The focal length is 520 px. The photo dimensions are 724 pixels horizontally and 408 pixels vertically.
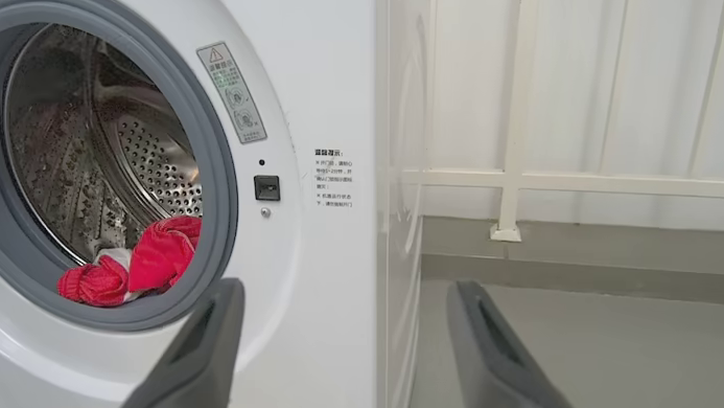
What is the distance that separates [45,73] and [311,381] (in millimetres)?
583

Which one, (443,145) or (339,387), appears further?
(443,145)

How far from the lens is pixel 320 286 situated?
0.43 meters

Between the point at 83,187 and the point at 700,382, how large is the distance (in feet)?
3.57

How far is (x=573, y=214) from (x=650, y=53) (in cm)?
41.4

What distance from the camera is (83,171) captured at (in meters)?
0.80

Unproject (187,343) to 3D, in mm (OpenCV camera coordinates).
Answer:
(-30, 24, 83)

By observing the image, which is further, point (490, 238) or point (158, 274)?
point (490, 238)

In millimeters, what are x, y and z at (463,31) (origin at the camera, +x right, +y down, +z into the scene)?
(230, -398, 1247)

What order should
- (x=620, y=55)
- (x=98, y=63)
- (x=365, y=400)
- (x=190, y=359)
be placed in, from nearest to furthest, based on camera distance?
(x=190, y=359)
(x=365, y=400)
(x=98, y=63)
(x=620, y=55)

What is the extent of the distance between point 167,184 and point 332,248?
54.8cm

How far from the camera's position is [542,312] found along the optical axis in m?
1.13

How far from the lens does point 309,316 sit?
1.446 feet

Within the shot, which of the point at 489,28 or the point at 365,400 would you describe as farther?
the point at 489,28

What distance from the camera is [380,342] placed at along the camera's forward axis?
0.45 meters

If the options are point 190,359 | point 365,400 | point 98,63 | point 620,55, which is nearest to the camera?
point 190,359

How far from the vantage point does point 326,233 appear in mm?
413

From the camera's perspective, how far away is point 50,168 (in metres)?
0.74

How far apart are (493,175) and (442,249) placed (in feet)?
0.71

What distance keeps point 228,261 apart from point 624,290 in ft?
3.37

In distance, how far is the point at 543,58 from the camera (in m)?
1.25

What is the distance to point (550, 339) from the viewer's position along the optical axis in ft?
3.35

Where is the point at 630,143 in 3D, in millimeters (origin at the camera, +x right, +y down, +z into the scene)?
(629, -140, 1262)
